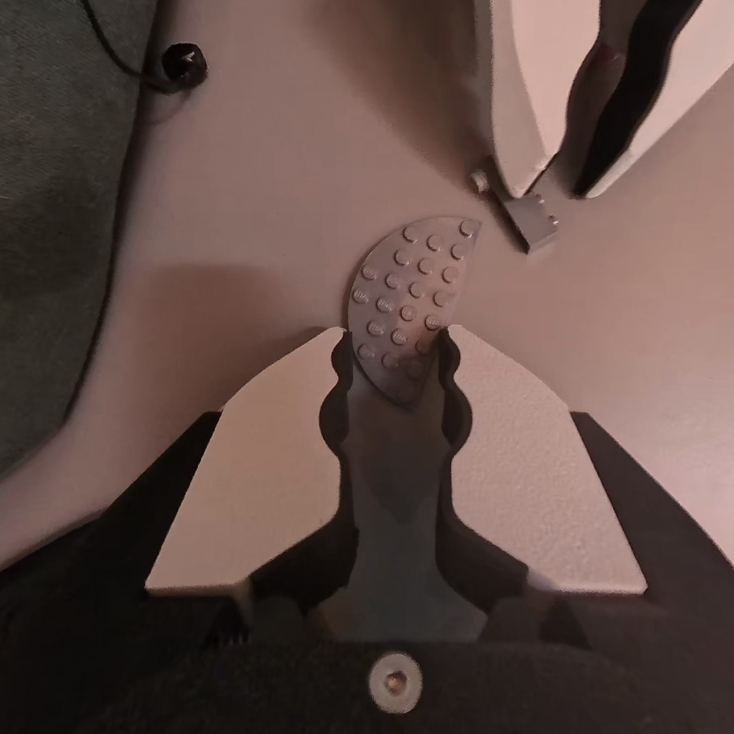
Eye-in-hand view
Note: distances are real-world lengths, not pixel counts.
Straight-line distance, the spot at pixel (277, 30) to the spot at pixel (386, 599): 7.9 inches.
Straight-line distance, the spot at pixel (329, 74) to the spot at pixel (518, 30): 3.5 inches.
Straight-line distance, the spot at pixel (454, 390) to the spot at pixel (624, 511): 1.6 inches.
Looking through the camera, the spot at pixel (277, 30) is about 6.6 inches away.
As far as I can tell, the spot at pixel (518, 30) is 3.7 inches from the camera.
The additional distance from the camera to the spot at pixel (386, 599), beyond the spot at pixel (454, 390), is 1.8 inches.
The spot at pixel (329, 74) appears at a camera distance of 6.4 inches.
